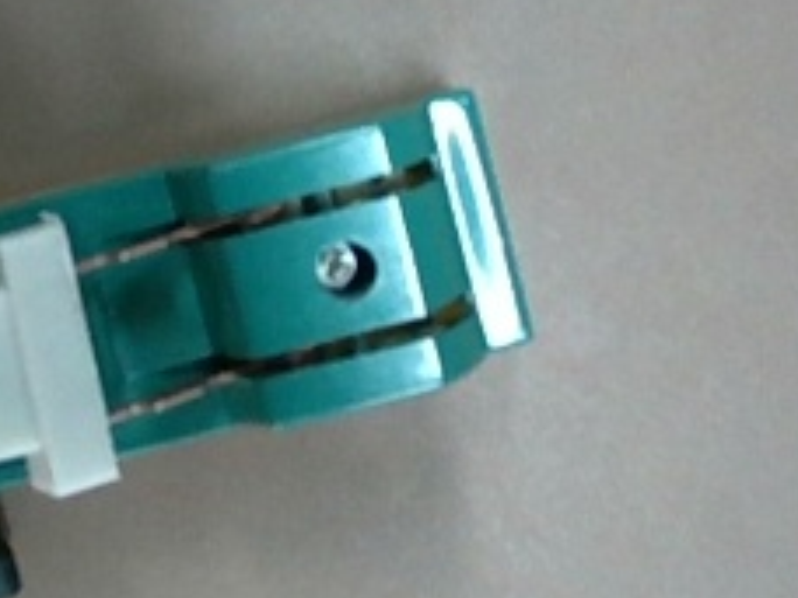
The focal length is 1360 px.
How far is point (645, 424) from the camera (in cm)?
24.9
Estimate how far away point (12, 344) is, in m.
0.19
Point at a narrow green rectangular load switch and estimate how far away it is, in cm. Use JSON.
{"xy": [50, 337], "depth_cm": 19.1}
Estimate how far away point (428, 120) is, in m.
0.21
